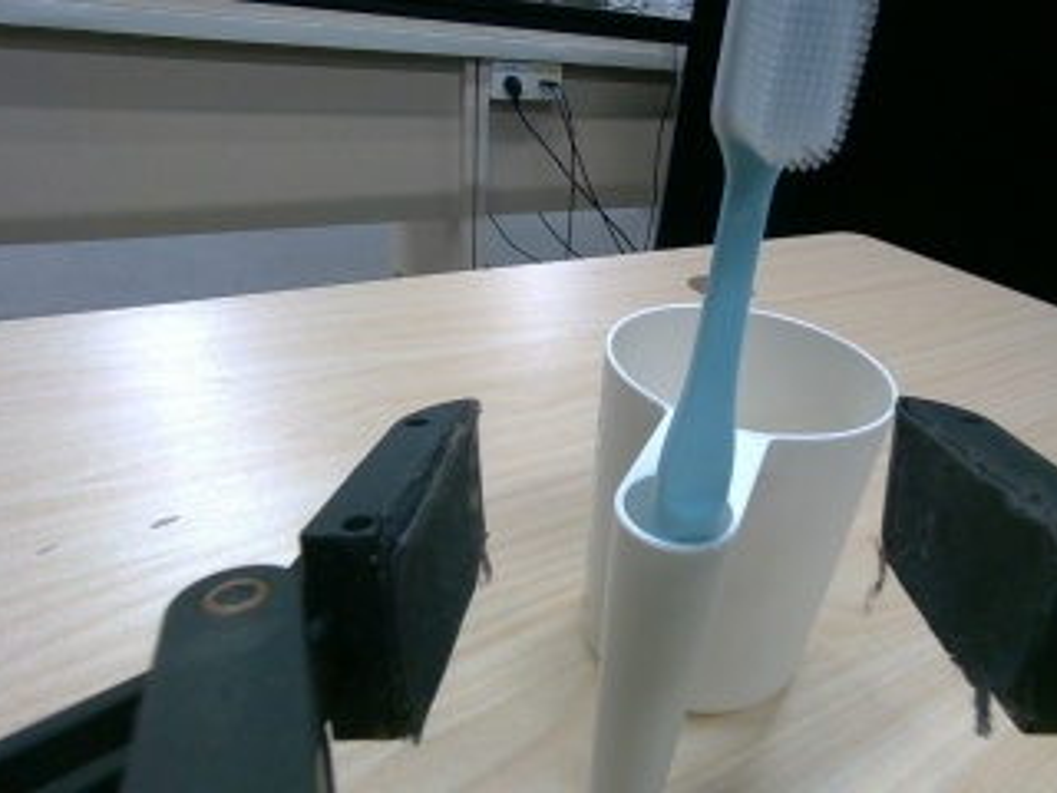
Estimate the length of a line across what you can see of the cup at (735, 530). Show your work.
Actual span ≈ 11.5 cm
Edges: (717, 710), (757, 313)
Span in the image = √((757 - 717)² + (710 - 313)²) = 399 px
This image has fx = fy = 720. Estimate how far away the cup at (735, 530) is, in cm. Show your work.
Depth = focal length · actual span / span in the image = 720 · 11.5 / 399 = 20.8 cm
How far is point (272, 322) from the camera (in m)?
0.399
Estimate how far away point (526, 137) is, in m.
1.679
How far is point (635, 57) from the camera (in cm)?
168.7
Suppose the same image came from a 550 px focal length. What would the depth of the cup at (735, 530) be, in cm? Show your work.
Depth = focal length · actual span / span in the image = 550 · 11.5 / 399 = 15.9 cm
